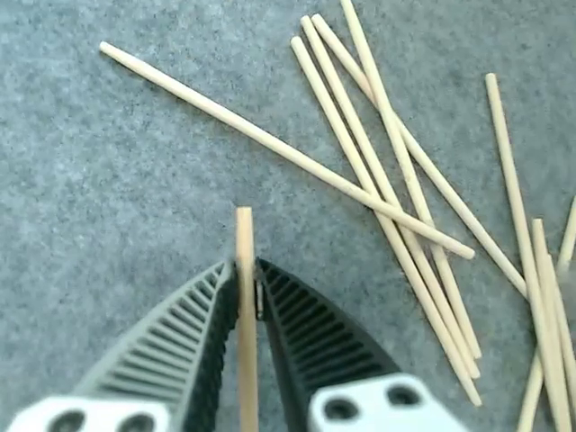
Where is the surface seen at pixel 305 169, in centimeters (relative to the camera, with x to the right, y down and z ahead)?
(0.9, -2.4, 19.8)

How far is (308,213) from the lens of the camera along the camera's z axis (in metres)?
0.197

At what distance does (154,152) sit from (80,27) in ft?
0.211

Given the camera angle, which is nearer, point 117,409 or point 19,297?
point 117,409

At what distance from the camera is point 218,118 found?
0.621 ft

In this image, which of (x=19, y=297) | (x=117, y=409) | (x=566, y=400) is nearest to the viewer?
(x=117, y=409)

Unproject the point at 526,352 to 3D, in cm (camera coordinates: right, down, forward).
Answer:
(12.7, 7.1, 21.6)

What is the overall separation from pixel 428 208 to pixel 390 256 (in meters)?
0.041

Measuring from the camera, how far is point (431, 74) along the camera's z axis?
0.811ft

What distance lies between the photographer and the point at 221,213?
0.601 ft

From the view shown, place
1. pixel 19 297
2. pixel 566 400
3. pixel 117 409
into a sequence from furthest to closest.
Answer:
pixel 566 400 → pixel 19 297 → pixel 117 409

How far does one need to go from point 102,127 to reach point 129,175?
24mm

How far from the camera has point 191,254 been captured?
0.577 feet

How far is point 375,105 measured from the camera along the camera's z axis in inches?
8.83

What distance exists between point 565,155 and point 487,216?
0.089 metres

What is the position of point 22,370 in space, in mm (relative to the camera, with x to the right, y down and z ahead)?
(-95, 54, 146)

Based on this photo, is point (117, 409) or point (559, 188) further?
point (559, 188)

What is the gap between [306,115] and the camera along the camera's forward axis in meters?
0.208

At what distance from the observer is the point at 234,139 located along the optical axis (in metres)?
0.193

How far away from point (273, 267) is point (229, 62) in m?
0.120

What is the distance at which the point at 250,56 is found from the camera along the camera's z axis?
0.206 metres

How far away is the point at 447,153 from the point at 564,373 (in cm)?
13.7

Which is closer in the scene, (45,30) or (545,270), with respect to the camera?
(45,30)
